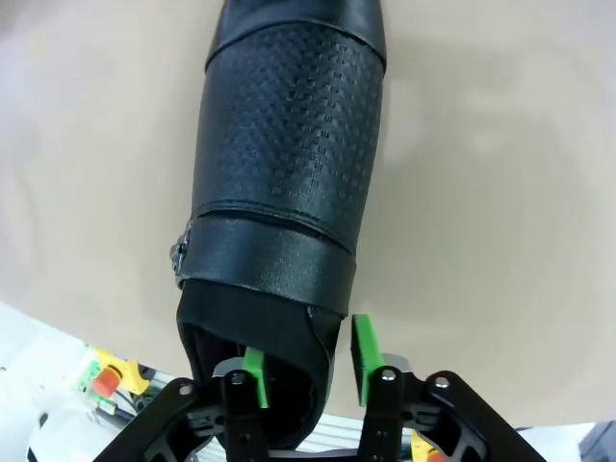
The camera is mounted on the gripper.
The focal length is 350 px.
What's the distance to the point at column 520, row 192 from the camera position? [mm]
164 mm
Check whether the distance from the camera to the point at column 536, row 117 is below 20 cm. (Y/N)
Y
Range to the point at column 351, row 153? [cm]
12.2 cm
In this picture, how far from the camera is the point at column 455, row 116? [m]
0.156 m
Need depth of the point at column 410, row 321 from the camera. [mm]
211 mm
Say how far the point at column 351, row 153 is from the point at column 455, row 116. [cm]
7.3 cm
